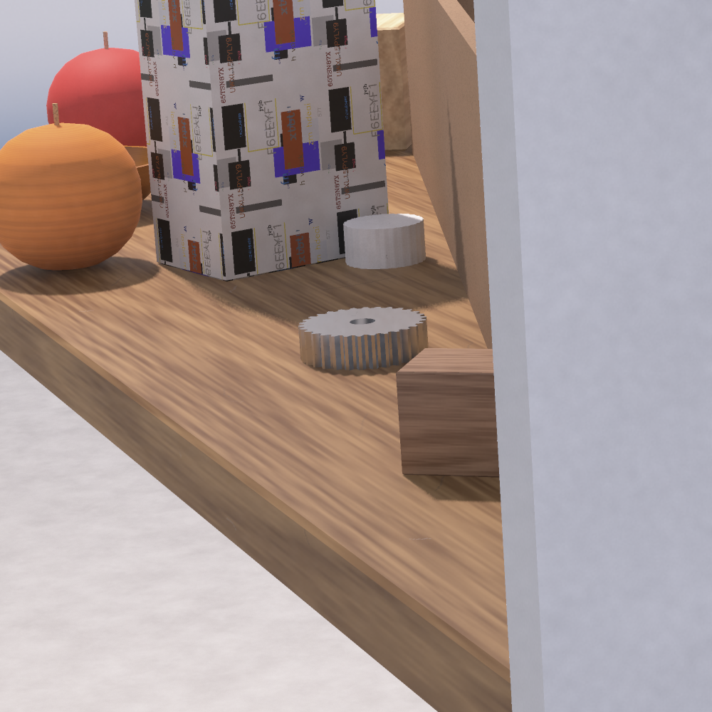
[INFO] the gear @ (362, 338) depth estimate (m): 1.01
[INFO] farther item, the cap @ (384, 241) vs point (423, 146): point (423, 146)
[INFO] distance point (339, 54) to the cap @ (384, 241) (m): 0.09
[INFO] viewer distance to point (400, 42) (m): 1.51
